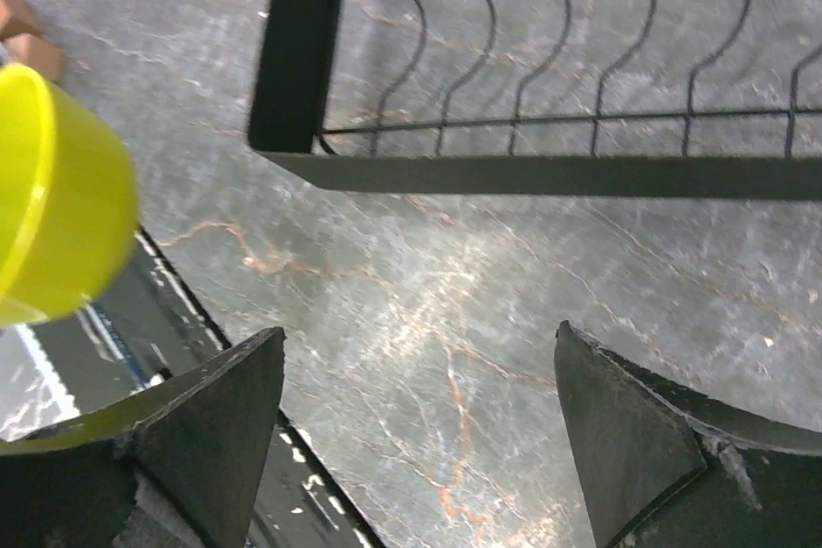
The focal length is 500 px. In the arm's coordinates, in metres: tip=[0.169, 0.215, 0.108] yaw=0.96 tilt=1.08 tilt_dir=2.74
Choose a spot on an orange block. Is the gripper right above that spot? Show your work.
Orange block: at (33, 52)
Where the gripper would land: (495, 345)
Error right in the image ~ -0.343 m
Error up in the image ~ 0.219 m
Image right, in the arm's axes = (cos(yaw), sin(yaw)) = (cos(0.96), sin(0.96)) = (0.574, 0.819)
Image up, in the arm's axes = (-sin(yaw), cos(yaw)) = (-0.819, 0.574)
Move = error right * image right + error up * image up = -0.343 * (0.574, 0.819) + 0.219 * (-0.819, 0.574) = (-0.376, -0.155) m
Target = tip + move = (0.169, 0.215) + (-0.376, -0.155) = (-0.207, 0.060) m
Length of the move = sqrt((-0.376)**2 + (-0.155)**2) = 0.407 m
Lined up (within 0.02 m)? 0.407 >= 0.02, so no
